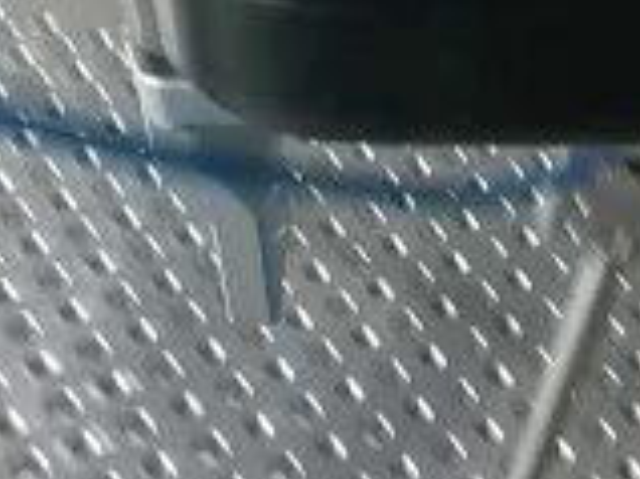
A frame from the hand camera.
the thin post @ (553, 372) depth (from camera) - 0.27 m
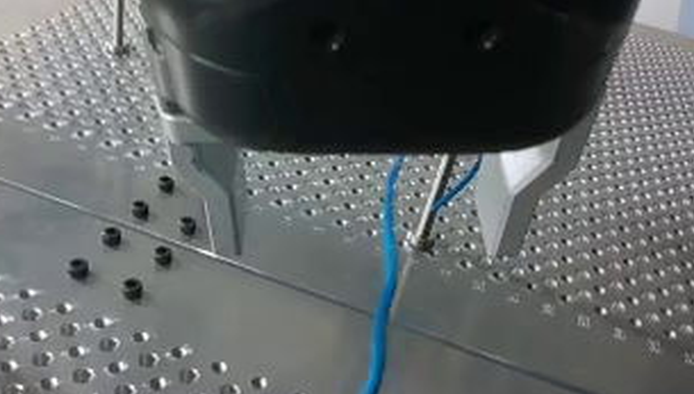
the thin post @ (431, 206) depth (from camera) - 0.42 m
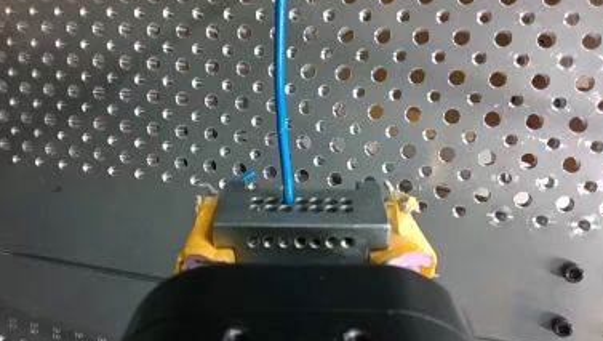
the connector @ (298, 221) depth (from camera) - 0.12 m
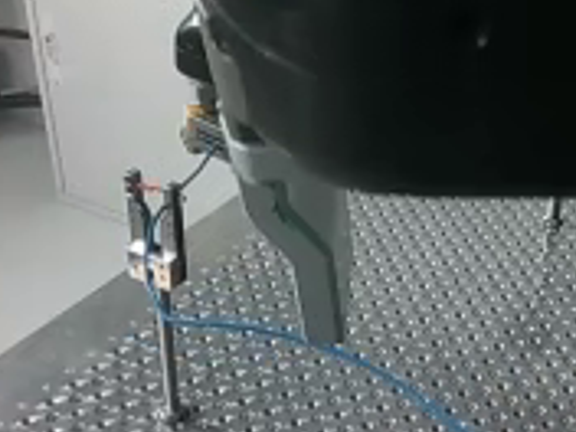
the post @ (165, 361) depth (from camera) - 0.62 m
